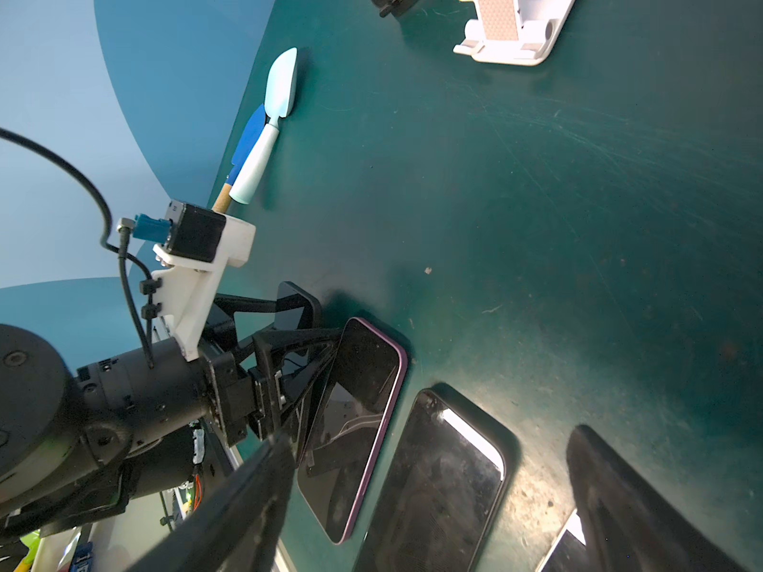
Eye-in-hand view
**Need to know how long the phone near column 368, row 364 is before moving on.
1) 688 mm 2) 323 mm 3) 151 mm 4) 1466 mm**
3

